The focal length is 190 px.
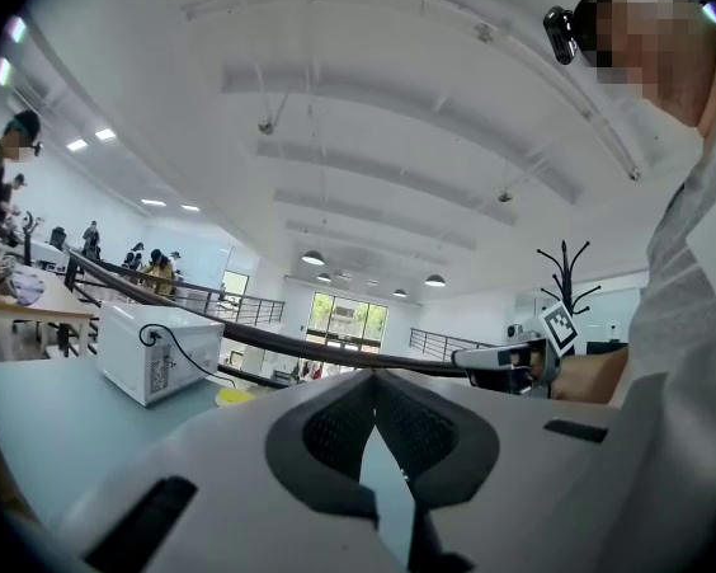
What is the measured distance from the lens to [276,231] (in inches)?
210.18

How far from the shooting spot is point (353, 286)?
284.99 inches

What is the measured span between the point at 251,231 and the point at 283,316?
402.9 centimetres

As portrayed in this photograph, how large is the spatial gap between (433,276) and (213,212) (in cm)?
469.7

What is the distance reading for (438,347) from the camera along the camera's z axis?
603.9 centimetres

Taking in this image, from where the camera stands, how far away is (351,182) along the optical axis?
3.595 metres

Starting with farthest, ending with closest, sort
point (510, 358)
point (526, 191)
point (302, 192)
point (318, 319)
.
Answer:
point (318, 319) → point (302, 192) → point (526, 191) → point (510, 358)

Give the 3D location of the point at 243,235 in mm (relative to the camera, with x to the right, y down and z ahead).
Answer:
(-2452, -1054, 3698)

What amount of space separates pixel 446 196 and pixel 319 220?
3379mm

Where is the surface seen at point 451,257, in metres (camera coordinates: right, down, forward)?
(2.931, -0.909, 5.577)

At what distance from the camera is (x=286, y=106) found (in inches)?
78.68

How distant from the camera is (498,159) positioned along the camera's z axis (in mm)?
1976

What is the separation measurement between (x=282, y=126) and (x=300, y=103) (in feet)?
1.995

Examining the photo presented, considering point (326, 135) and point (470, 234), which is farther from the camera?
point (470, 234)

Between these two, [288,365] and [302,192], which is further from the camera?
[288,365]

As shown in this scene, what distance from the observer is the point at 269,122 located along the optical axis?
1.570m

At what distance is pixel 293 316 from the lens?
7.234 meters

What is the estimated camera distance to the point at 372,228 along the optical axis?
5.031 m

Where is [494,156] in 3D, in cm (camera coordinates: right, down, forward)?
(187.2, -179.2, 195.3)

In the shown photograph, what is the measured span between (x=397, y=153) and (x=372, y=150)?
1.374ft

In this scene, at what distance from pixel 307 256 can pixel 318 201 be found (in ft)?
4.902

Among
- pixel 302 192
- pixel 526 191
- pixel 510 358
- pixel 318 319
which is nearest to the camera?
pixel 510 358

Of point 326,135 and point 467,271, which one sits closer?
point 326,135
